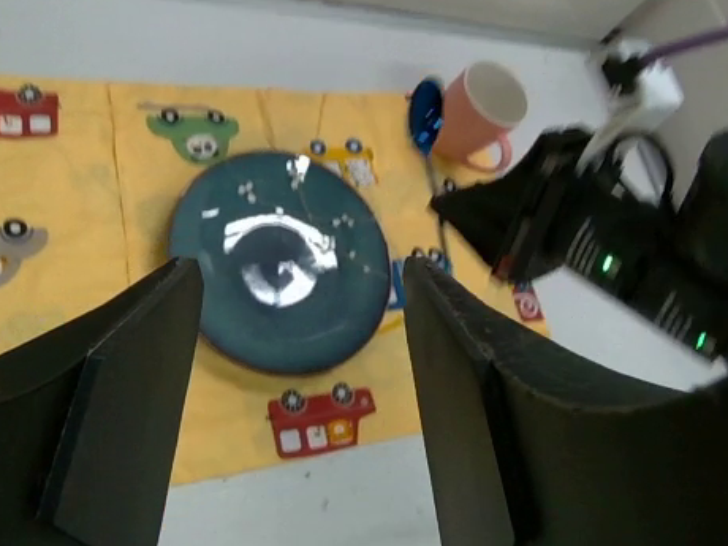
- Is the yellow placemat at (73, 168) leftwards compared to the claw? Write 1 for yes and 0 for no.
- 1
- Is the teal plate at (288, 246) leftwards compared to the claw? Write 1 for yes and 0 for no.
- 1
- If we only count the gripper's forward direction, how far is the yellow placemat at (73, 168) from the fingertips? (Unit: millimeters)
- 280 millimeters
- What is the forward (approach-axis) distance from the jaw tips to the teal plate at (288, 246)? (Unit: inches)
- 9.8 inches
